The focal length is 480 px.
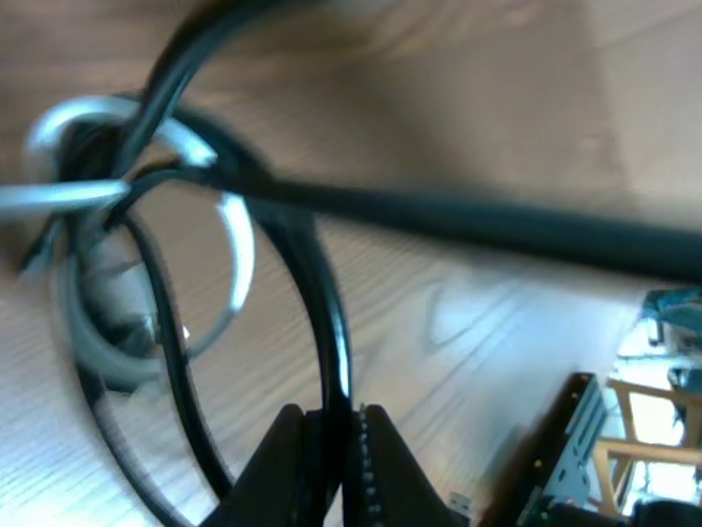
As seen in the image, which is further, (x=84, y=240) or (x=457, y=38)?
(x=457, y=38)

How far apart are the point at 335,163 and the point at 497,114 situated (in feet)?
0.795

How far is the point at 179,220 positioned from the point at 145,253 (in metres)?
0.028

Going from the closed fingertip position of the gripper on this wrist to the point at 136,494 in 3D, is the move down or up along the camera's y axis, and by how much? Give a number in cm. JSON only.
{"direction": "down", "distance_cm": 7.2}

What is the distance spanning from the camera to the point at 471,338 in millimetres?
414

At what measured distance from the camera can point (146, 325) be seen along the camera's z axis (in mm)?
218

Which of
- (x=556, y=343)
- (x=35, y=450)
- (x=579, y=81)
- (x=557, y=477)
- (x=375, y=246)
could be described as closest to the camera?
(x=35, y=450)

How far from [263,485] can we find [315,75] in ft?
0.977

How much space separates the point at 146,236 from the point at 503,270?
342 mm

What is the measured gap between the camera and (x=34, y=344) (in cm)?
19.2

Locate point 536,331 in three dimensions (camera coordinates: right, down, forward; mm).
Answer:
(191, 70, 497)

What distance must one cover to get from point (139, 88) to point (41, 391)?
0.149 metres

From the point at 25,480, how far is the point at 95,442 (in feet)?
0.092

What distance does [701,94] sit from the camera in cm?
66.4

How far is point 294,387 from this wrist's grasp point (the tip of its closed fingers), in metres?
0.192

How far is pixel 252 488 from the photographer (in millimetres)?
62

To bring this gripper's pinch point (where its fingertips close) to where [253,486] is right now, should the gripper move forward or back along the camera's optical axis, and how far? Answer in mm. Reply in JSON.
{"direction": "back", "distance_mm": 33}

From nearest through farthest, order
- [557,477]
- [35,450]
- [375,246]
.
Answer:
1. [35,450]
2. [375,246]
3. [557,477]

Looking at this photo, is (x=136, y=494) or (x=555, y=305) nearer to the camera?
(x=136, y=494)

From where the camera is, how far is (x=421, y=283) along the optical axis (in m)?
0.374

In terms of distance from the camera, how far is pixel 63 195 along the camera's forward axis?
7.77 inches

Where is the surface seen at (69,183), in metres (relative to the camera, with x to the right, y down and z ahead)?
(-0.122, -0.035, 0.201)

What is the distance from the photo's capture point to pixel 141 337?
0.711 ft

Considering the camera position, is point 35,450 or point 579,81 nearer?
point 35,450

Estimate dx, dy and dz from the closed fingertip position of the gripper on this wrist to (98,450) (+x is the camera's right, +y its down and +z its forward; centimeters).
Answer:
(-10.8, 4.9, 11.0)

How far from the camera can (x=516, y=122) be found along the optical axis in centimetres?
51.4

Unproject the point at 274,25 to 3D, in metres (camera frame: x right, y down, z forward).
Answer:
(-0.049, -0.150, 0.297)
